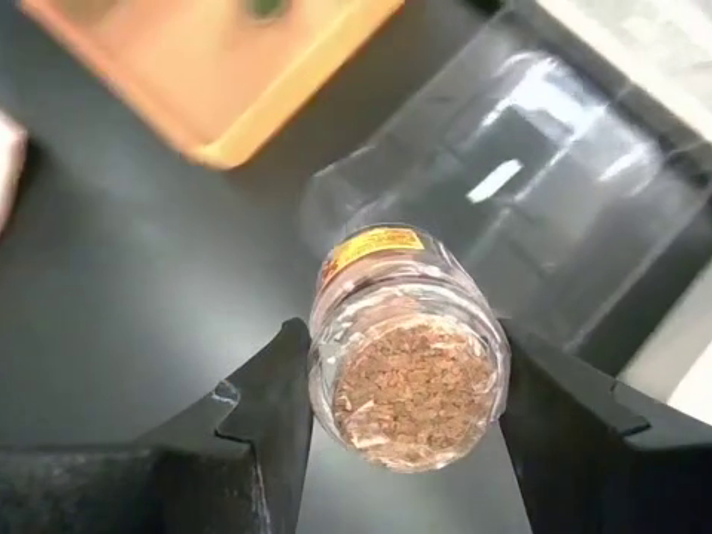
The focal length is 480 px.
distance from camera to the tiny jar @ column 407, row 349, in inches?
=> 3.2 in
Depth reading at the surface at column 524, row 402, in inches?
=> 3.3 in
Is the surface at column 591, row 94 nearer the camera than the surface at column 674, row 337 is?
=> No
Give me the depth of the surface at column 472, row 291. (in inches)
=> 3.8 in
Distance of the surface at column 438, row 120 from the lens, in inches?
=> 14.8 in
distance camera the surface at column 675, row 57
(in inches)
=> 14.6 in
